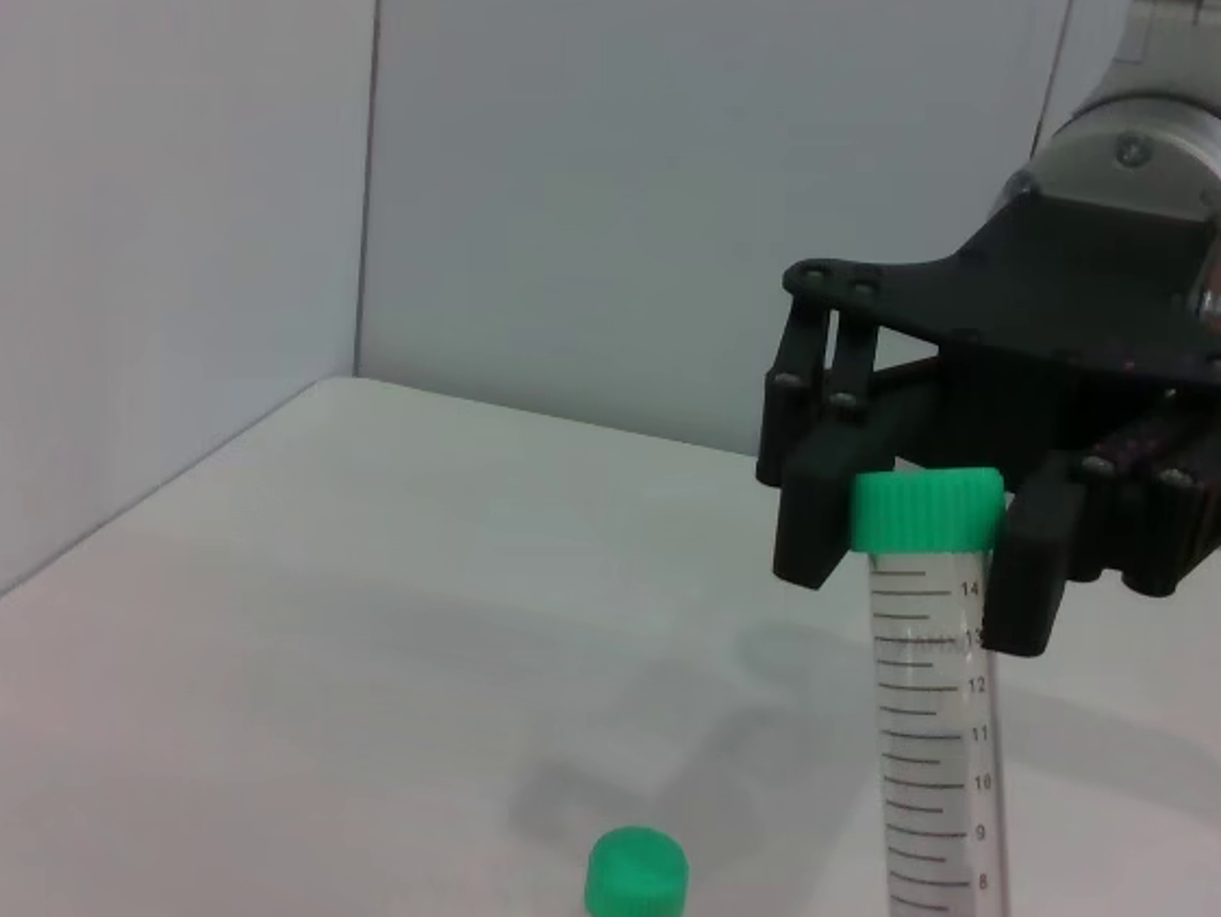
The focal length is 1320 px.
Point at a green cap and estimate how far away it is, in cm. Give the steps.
Position in the image: (635, 881)
Edge pixels: (587, 882), (687, 882)
Span in pixels = 687 - 587 = 100 px
Actual span: about 2.0 cm
Depth = focal length * actual span / span in pixels = 1320 * 2.0 / 100 = 26.4 cm
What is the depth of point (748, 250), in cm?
81.0
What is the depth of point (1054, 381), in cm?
27.2
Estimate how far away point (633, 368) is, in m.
0.848
